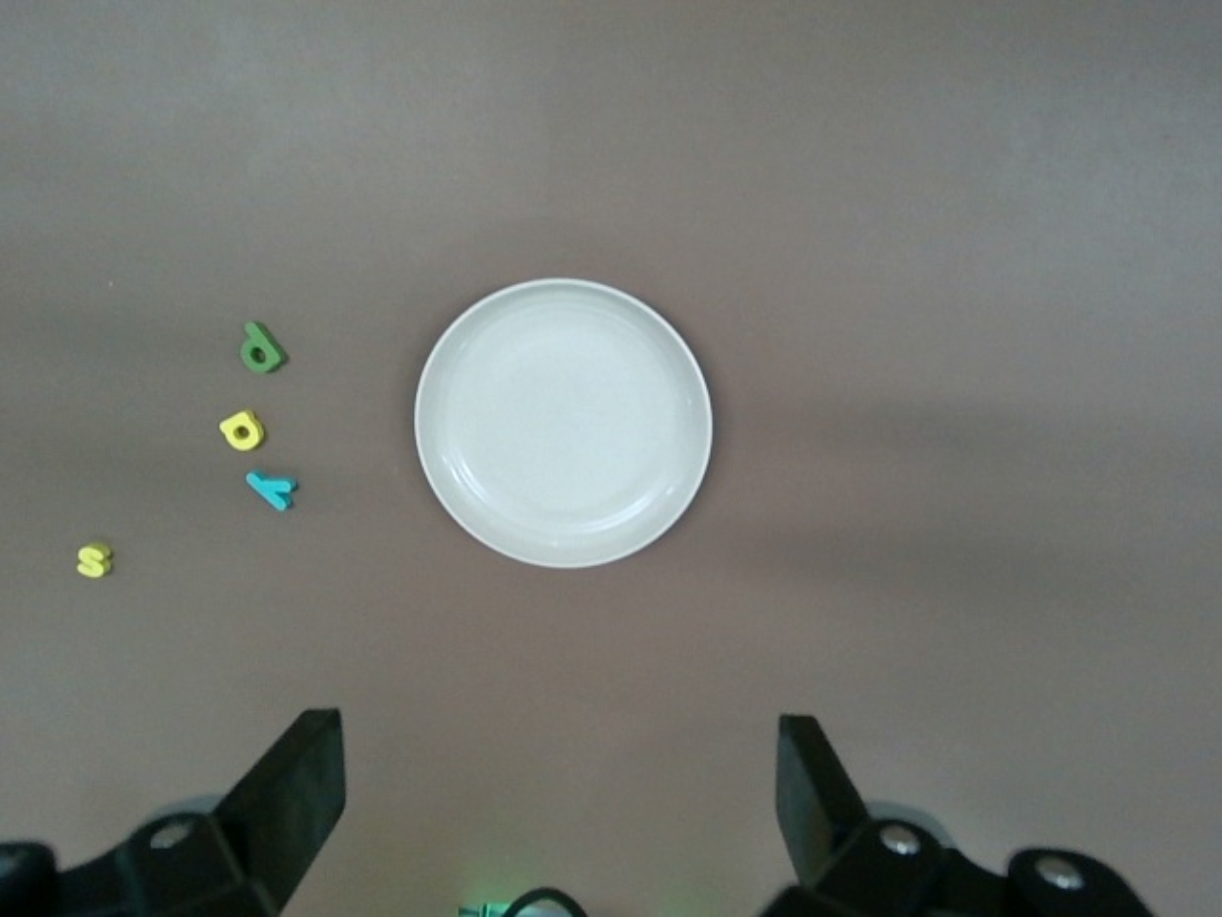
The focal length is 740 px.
Depth of the beige plate from the viewer? Use a full sentence.
The range from the camera to the beige plate is 513 mm.
How wide must the gripper open to fit around the beige plate? Use a full sentence.
The physical width of the beige plate comes out to 200 mm.
